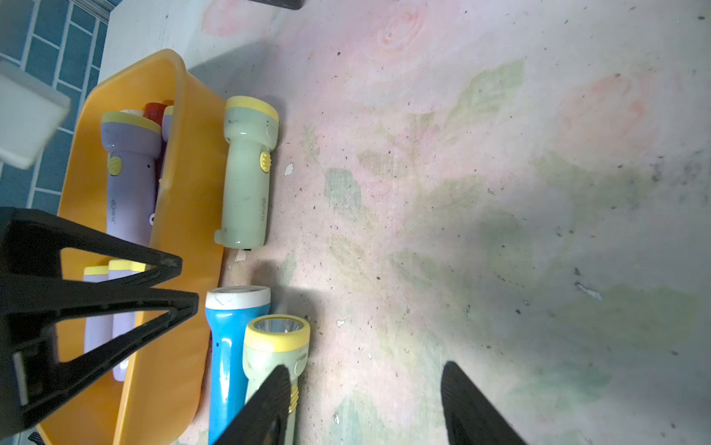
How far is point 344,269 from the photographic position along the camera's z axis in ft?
0.644

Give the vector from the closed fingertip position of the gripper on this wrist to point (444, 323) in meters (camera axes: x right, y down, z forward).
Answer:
(0.054, 0.004, 0.063)

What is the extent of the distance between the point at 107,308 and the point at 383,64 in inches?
9.14

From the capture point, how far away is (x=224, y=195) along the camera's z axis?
0.728 feet

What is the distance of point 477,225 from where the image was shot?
0.157 m

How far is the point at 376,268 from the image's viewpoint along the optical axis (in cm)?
18.4

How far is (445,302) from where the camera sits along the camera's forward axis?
0.160m

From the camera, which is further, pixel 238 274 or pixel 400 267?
pixel 238 274

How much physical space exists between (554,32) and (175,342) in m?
0.340

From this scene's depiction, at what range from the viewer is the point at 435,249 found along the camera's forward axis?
0.166 m

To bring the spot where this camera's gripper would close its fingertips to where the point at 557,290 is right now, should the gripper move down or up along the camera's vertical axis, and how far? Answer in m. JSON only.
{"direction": "up", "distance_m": 0.020}

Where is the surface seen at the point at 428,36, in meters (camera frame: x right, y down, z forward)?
(0.053, -0.137, 0.189)

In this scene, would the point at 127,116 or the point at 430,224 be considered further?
the point at 127,116

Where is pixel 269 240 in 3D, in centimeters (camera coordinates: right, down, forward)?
(-8.5, 0.9, 23.8)

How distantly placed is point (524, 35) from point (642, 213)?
11.8cm

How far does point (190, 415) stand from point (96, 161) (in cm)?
30.4

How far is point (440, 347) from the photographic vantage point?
0.157 meters

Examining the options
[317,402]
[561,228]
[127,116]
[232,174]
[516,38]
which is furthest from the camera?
[127,116]

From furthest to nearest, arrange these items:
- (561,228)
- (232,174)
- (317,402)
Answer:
(232,174)
(317,402)
(561,228)

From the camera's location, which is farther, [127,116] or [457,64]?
[127,116]

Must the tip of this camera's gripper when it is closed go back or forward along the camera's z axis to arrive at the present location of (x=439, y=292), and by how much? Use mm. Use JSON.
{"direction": "forward", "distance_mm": 67}

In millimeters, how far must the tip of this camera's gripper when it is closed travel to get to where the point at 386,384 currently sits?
90

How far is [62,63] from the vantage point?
532 millimetres

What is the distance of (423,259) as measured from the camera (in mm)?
169

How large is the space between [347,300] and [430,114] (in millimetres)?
141

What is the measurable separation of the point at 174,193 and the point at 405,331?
0.201m

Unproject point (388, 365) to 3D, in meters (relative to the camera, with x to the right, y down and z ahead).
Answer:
(0.020, 0.086, 0.171)
